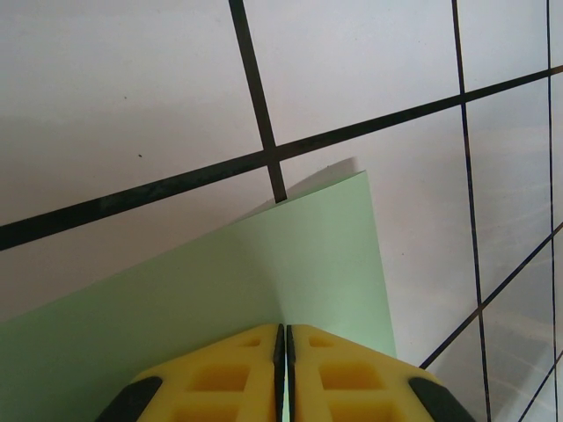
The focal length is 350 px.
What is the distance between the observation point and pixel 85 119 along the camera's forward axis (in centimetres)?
6.4

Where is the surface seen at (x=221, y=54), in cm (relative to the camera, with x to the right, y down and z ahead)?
(-1.3, -3.6, 7.9)

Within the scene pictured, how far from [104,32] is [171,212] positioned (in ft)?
0.121

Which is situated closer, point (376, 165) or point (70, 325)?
point (70, 325)

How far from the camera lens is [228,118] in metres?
0.082

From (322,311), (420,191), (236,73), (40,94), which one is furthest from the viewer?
(420,191)

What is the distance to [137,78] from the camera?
0.069m

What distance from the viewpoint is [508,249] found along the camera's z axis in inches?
7.21

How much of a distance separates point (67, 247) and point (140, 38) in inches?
1.70

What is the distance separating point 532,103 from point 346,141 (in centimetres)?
14.7

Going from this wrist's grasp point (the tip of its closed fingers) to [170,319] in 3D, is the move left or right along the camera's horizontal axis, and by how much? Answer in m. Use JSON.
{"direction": "left", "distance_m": 0.026}

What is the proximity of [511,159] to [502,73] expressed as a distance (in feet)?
0.141

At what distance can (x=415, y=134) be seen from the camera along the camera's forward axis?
126mm

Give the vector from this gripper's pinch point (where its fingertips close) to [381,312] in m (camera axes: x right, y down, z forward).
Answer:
(0.034, 0.000, 0.027)

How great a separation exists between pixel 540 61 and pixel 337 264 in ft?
0.584

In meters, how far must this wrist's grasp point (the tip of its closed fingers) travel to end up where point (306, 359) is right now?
0.024

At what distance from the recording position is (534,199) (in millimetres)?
199

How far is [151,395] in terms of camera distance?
0.190 ft

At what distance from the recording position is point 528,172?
0.624 ft

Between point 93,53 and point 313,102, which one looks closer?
point 93,53

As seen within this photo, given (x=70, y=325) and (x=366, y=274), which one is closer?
(x=70, y=325)

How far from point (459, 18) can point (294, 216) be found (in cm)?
11.2

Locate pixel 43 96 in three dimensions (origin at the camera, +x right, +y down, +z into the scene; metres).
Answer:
(-0.041, -0.020, 0.060)

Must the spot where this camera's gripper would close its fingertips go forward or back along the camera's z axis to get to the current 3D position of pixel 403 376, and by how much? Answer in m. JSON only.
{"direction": "back", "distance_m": 0.030}

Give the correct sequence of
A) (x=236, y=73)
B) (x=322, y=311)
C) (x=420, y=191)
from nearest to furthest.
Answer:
1. (x=236, y=73)
2. (x=322, y=311)
3. (x=420, y=191)

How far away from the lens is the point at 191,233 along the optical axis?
0.258ft

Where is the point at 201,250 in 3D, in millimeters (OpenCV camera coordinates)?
(-18, 9, 80)
